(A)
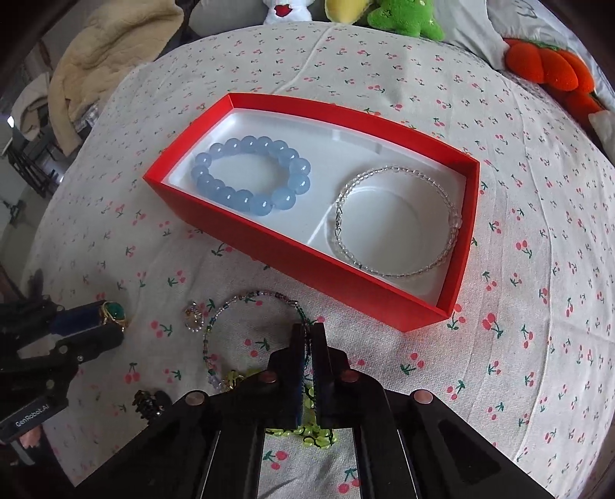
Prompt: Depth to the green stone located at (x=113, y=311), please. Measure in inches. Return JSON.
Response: {"answer_in": 4.9}

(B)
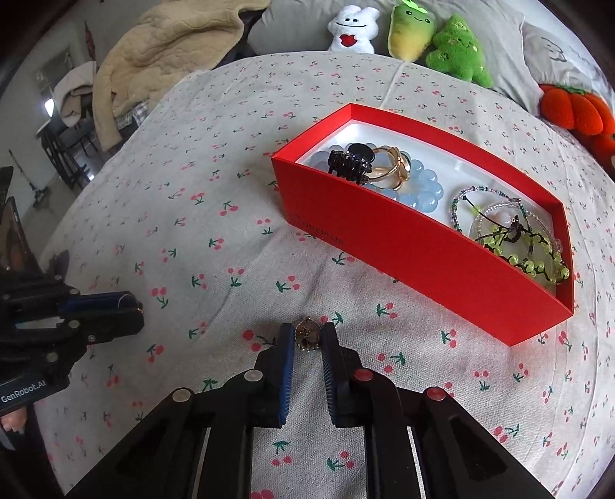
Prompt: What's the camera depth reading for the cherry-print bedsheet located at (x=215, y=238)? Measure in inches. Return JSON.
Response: {"answer_in": 6.0}

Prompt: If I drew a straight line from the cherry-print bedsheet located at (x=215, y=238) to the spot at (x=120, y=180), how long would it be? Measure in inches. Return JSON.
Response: {"answer_in": 9.2}

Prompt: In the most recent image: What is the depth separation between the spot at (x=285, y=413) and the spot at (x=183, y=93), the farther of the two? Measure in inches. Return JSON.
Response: {"answer_in": 13.3}

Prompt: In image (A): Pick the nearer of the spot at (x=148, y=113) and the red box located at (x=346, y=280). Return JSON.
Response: {"answer": "red box located at (x=346, y=280)"}

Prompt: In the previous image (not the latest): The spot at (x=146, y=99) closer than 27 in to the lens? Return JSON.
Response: {"answer": true}

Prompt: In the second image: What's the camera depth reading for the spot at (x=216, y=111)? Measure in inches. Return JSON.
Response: {"answer_in": 11.2}

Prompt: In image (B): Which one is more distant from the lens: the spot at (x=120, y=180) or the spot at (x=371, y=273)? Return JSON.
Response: {"answer": "spot at (x=120, y=180)"}

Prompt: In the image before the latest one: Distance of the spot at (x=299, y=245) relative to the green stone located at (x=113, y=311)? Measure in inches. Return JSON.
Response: {"answer_in": 5.7}

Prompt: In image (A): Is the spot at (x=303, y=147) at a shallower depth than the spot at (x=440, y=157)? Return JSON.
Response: {"answer": false}

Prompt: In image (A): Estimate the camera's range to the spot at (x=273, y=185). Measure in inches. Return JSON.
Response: {"answer_in": 4.6}

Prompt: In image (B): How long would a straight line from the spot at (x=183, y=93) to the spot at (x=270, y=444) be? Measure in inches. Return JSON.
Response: {"answer_in": 26.9}

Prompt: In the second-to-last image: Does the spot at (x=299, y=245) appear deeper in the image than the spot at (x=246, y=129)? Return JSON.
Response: {"answer": false}

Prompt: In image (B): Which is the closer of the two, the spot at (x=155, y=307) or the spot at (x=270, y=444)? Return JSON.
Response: {"answer": "spot at (x=270, y=444)"}

